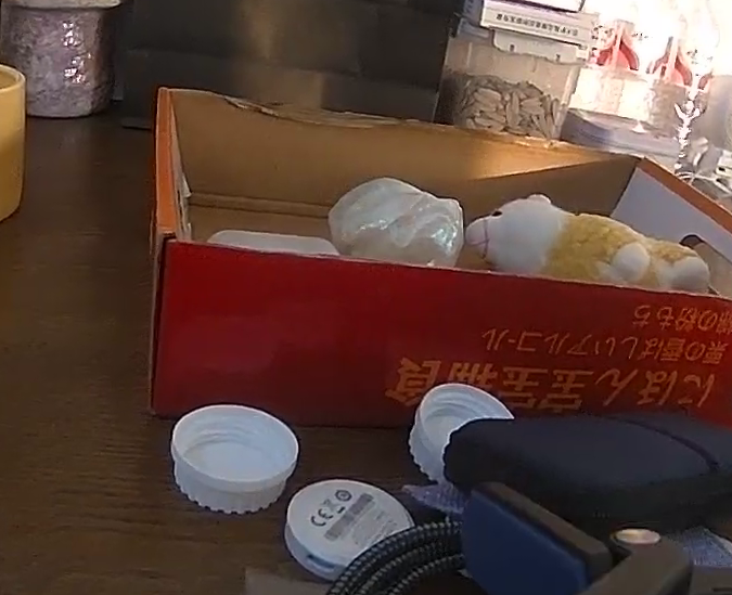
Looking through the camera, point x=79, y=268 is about 0.383 m away.
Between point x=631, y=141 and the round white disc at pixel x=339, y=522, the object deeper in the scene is point x=631, y=141.
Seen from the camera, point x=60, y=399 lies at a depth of 0.284 m.
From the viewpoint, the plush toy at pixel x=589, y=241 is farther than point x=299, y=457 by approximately 0.113 m.
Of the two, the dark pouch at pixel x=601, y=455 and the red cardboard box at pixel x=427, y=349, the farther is the red cardboard box.
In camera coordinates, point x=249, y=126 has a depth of 0.469 m.
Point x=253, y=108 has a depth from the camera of 0.465 m.
